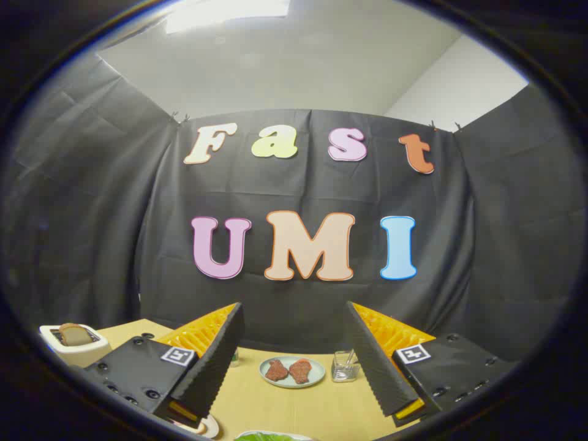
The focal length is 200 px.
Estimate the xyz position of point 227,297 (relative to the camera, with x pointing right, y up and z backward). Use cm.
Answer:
(-27.2, -35.4, -72.8)

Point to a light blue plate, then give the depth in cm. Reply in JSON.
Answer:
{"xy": [292, 372], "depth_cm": 42.9}

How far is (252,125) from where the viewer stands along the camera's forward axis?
0.880m

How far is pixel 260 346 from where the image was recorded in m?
0.677

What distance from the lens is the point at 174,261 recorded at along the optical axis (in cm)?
77.5

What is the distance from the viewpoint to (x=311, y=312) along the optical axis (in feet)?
2.255

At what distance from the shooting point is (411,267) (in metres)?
0.663

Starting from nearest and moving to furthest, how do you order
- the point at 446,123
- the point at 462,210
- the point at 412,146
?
the point at 462,210 → the point at 412,146 → the point at 446,123

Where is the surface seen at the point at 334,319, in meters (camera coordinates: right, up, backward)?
(0.155, -0.434, -0.672)

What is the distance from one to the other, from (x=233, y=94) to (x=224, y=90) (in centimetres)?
11.5

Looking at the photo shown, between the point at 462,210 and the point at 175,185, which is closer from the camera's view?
the point at 462,210

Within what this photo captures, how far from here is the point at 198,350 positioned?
0.067 meters

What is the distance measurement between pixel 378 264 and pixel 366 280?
3.19 inches

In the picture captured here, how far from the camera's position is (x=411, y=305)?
62.3cm

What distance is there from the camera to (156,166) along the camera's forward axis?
89.6cm

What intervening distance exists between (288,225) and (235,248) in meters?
0.235

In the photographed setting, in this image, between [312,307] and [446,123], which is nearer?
[312,307]

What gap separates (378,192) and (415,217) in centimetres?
19.6

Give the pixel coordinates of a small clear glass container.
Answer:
(344,367)

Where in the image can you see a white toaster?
(73, 344)

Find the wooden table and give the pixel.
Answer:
(269, 407)

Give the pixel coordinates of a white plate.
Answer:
(209, 424)
